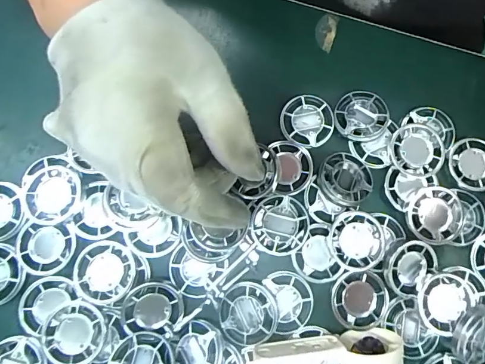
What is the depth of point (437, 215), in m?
0.28
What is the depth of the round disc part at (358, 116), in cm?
29.2
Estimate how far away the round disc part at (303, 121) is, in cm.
29.4
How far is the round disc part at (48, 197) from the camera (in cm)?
26.9
